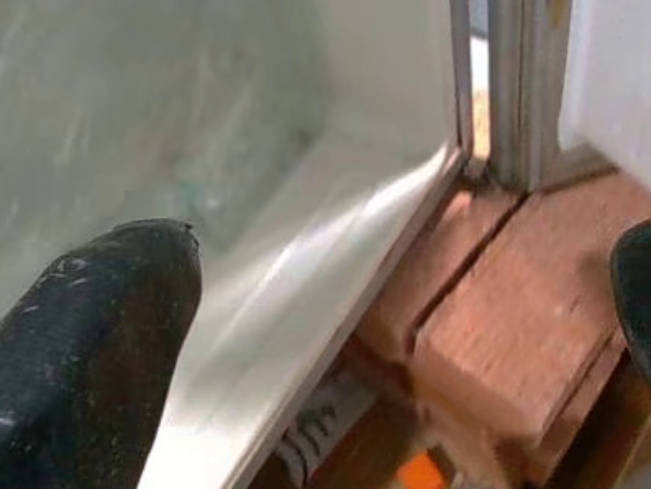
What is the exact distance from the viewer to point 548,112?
377 millimetres

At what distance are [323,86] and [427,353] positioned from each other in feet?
0.621

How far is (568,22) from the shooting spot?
320 mm

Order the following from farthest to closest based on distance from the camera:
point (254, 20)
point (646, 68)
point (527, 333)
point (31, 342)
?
point (527, 333) → point (254, 20) → point (646, 68) → point (31, 342)

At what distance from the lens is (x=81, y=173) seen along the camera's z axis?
31.6 centimetres

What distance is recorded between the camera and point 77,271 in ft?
0.246

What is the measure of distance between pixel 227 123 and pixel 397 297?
16.0 centimetres

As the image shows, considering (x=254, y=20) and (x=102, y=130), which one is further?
(x=254, y=20)

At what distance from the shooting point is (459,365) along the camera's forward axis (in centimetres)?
41.5

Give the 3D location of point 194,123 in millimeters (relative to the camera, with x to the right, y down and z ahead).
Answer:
(-70, -66, 365)

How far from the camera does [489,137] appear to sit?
41.8 centimetres

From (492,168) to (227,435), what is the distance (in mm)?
239

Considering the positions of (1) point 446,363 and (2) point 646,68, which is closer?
(2) point 646,68

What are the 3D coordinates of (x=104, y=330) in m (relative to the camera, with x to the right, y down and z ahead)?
(-0.022, 0.009, 0.070)

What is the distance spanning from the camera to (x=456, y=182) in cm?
45.8

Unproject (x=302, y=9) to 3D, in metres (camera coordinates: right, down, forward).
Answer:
(-0.013, -0.140, 0.391)

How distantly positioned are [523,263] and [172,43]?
26.4 cm

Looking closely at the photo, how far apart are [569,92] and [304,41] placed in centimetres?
16.3

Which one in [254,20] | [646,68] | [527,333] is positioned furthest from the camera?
[527,333]

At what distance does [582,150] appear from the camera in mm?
404

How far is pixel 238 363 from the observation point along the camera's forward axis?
15.01 inches

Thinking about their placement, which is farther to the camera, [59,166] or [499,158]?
[499,158]

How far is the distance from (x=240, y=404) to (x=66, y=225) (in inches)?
5.16
